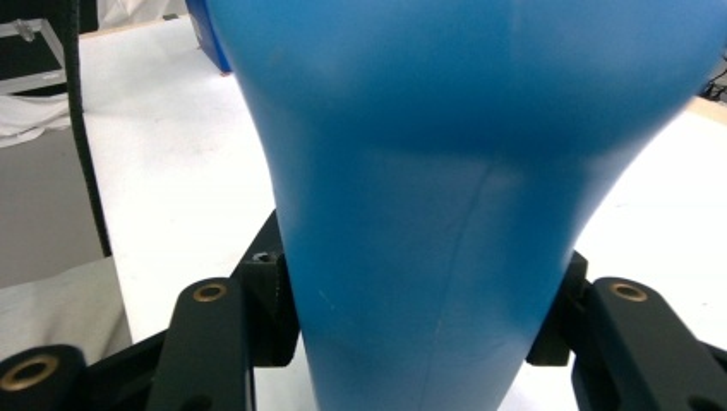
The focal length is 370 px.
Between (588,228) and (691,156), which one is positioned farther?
(691,156)

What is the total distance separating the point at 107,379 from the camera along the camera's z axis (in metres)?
0.06

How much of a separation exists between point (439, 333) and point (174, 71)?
0.48m

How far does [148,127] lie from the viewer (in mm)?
354

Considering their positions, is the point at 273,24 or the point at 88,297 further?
the point at 88,297

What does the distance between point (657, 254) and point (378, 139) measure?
0.925 ft

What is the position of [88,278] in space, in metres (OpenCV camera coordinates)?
(-0.292, 0.078, 0.393)

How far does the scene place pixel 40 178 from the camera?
1.28 m

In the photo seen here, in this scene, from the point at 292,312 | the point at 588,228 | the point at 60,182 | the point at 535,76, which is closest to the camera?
the point at 535,76

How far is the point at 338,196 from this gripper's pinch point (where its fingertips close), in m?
0.07

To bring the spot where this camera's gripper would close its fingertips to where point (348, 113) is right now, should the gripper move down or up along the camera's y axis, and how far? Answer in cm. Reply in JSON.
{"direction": "up", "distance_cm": 1.6}

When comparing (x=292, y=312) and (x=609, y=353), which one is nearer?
(x=609, y=353)

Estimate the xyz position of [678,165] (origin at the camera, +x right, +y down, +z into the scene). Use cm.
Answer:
(26.3, -3.3, 30.9)

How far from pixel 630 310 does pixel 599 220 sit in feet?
0.78

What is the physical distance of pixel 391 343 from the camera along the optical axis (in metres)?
0.07

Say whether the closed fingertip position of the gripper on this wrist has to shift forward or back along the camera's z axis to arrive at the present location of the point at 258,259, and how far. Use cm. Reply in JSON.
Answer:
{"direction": "back", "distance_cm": 3.2}

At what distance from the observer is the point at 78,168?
52.18 inches

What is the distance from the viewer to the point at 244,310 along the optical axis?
6.6 cm

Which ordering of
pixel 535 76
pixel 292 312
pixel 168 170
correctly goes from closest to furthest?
1. pixel 535 76
2. pixel 292 312
3. pixel 168 170

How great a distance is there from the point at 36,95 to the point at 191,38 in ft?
4.95

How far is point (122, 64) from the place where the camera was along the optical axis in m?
0.45

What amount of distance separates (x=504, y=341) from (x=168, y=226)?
256 millimetres

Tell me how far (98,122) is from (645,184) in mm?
491

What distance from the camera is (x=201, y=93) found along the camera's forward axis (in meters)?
0.40

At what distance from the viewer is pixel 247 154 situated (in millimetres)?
322

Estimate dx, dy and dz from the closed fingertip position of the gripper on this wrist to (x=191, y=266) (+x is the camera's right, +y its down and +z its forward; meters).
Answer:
(-0.120, 0.033, 0.127)

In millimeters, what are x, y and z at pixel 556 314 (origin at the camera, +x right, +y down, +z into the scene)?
(41, 23, 78)
